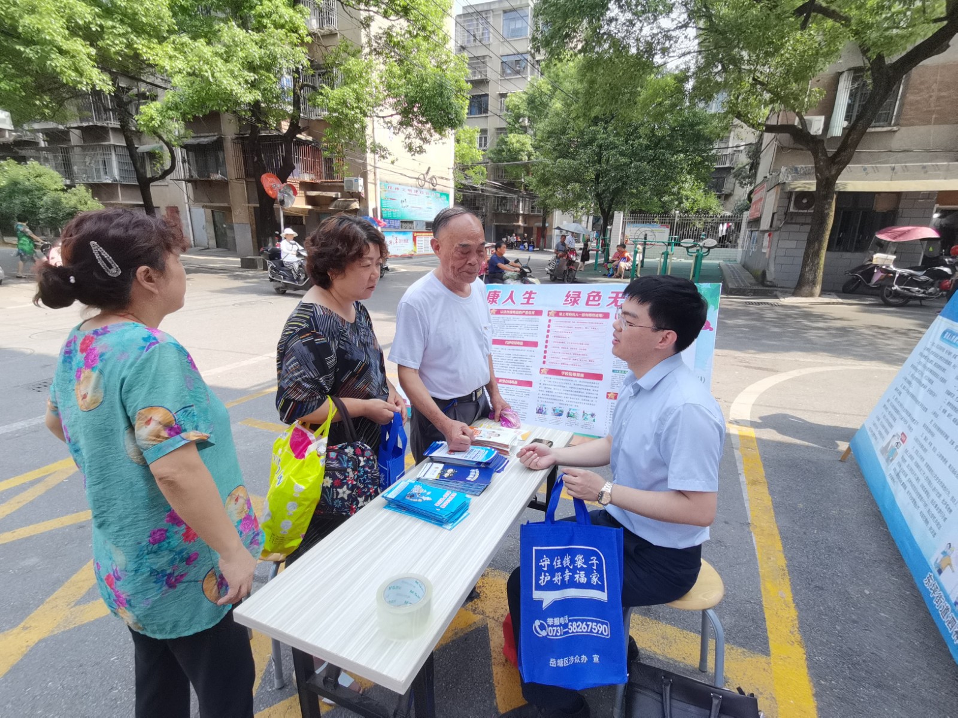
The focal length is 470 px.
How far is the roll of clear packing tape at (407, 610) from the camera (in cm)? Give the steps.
Opposite edges: (404, 574), (404, 639)
True size ≈ 15.8 cm
Size in pixels = 639 - 574 = 65 px
Distance = focal length · true size / size in pixels = 470 · 15.8 / 65 = 114.2 cm
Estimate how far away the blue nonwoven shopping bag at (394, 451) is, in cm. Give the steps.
Opposite edges: (394, 412), (387, 488)
True size ≈ 32.0 cm
Size in pixels = √((394 - 387)² + (488 - 412)²) = 76 px
Distance = focal length · true size / size in pixels = 470 · 32.0 / 76 = 197.9 cm
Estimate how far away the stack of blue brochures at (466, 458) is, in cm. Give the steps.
Opposite edges: (428, 448), (507, 462)
True size ≈ 32.5 cm
Size in pixels = √((507 - 428)² + (462 - 448)²) = 80 px
Distance = focal length · true size / size in pixels = 470 · 32.5 / 80 = 190.9 cm
